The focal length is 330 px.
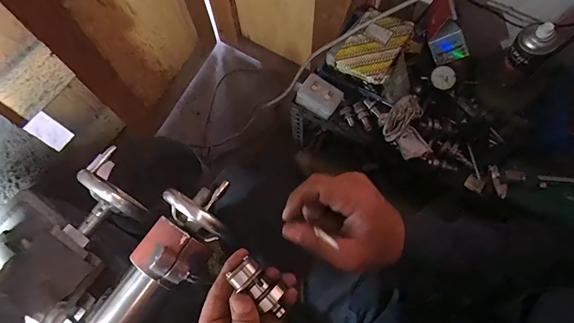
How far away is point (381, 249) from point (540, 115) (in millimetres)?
632

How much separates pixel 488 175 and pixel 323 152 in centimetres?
38.8

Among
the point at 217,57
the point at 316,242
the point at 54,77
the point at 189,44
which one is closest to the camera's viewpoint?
the point at 316,242

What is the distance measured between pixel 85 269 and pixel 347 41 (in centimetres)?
63.8

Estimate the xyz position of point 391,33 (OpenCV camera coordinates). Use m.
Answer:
(0.219, -0.269, 0.696)

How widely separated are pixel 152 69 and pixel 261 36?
0.422 meters

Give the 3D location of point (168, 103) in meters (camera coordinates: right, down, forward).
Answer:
(-0.473, -0.230, 1.323)

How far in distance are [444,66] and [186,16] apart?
91.1cm

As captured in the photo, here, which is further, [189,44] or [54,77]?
[189,44]

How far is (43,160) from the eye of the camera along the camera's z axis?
71.8 cm

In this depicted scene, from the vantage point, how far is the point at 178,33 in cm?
119.5

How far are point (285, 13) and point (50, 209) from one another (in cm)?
87.1

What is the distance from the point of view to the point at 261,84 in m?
1.194

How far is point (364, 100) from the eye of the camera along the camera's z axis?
0.742 m

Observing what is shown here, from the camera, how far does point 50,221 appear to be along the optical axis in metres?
0.619

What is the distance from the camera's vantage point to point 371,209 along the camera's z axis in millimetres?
284

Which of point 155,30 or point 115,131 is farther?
point 155,30

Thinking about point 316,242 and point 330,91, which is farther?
point 330,91

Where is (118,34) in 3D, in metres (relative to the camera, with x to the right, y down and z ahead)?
(-0.496, -0.375, 0.976)

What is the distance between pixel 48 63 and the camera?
2.102 ft

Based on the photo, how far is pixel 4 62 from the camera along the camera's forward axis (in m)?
0.589

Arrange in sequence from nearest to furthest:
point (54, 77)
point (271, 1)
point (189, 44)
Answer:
point (54, 77)
point (271, 1)
point (189, 44)

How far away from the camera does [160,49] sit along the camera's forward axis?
45.00 inches
